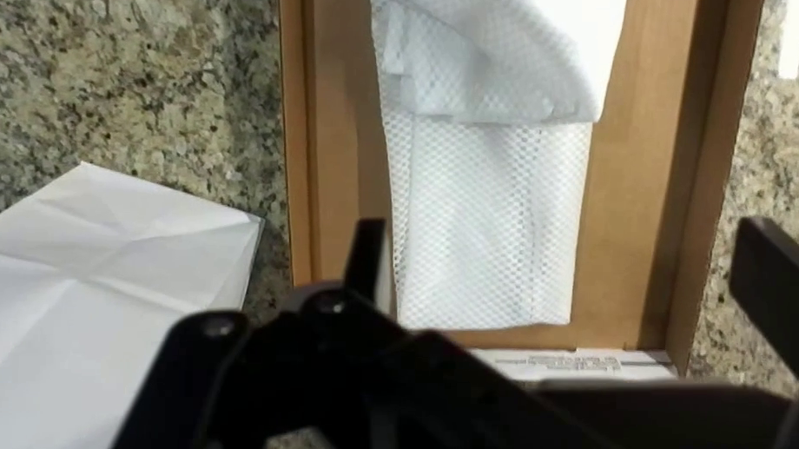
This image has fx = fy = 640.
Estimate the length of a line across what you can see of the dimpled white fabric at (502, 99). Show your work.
Physical size ≈ 15.9 cm
Edges: (380, 99), (604, 99)
Size in the image = 604 - 380 = 224 px
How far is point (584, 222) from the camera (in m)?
0.516
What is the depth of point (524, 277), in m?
0.495
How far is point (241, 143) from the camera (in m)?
0.497
